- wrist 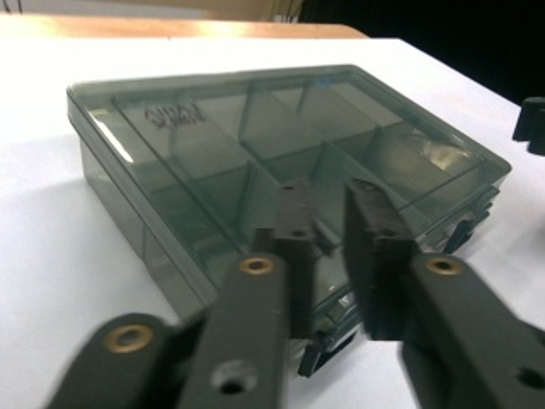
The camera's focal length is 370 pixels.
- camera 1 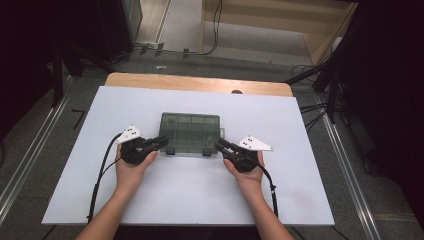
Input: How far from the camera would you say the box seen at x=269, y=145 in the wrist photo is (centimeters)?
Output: 17.2
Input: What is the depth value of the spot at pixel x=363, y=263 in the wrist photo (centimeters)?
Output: 8.4
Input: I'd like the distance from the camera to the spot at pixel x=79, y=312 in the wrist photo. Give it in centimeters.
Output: 13.4
